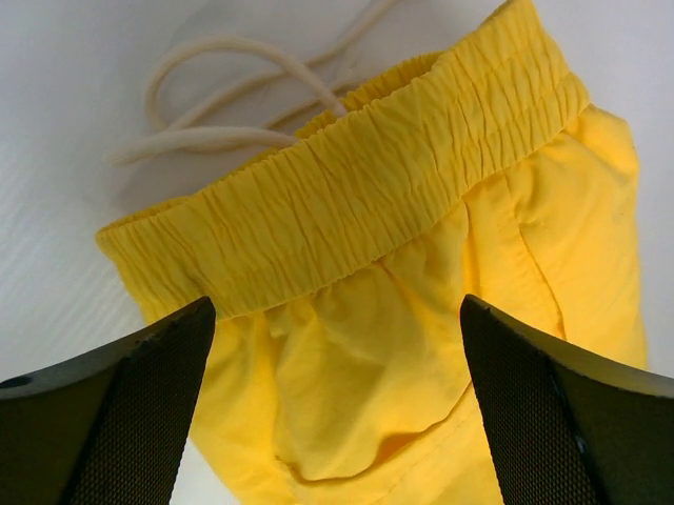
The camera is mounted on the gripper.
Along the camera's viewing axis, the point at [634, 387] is 3 in out.
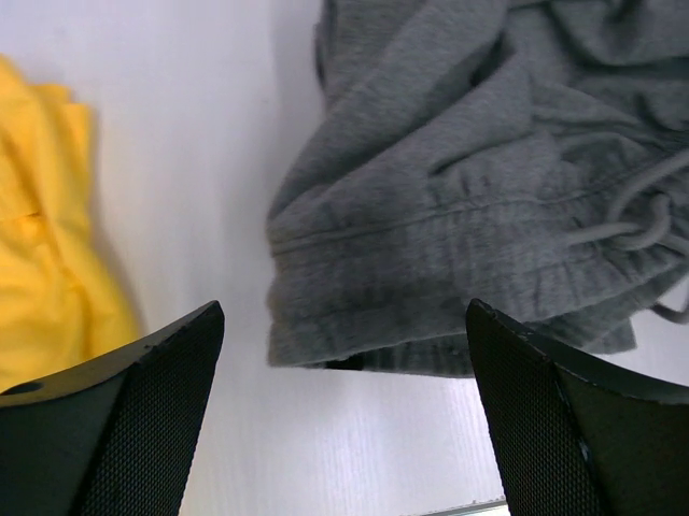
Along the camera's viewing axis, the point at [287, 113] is 10 in out.
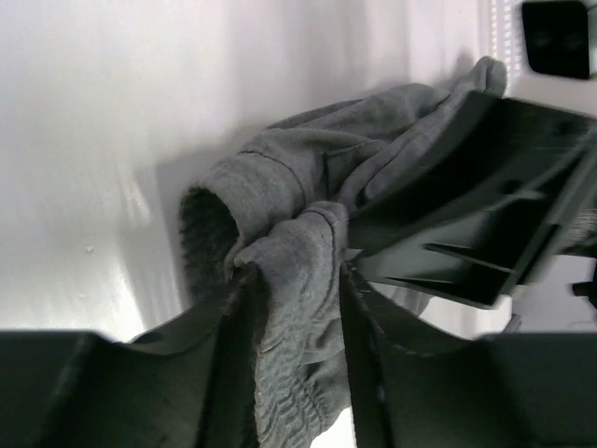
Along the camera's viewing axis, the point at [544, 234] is 7 in out.
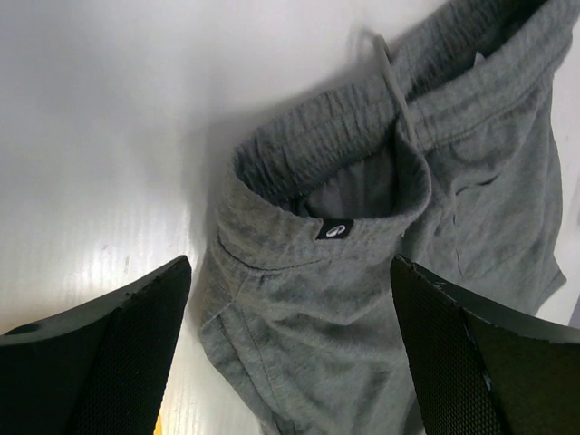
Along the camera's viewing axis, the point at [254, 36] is 7 in out.
